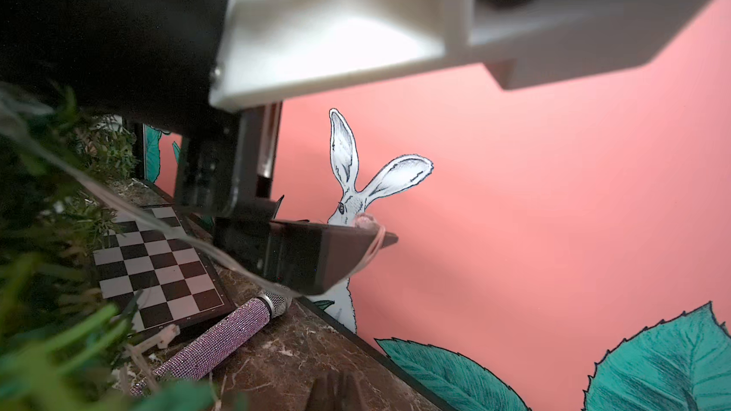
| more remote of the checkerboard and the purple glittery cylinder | checkerboard |
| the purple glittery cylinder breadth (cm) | 4 |
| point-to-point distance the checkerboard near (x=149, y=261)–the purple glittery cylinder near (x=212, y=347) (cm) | 18 |
